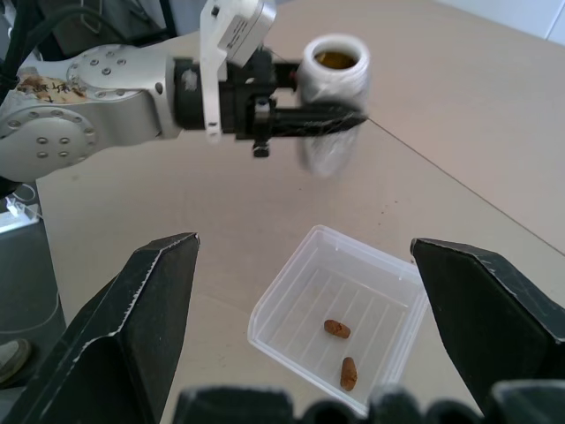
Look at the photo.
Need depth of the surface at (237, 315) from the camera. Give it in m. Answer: Around 0.280 metres.
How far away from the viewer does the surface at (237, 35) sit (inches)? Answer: Around 7.6 inches.
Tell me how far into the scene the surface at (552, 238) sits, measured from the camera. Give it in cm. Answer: Around 31.1 centimetres.
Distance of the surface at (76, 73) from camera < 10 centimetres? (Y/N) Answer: N.
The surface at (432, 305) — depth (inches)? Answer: Around 3.6 inches.
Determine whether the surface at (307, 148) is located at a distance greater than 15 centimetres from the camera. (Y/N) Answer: Y.
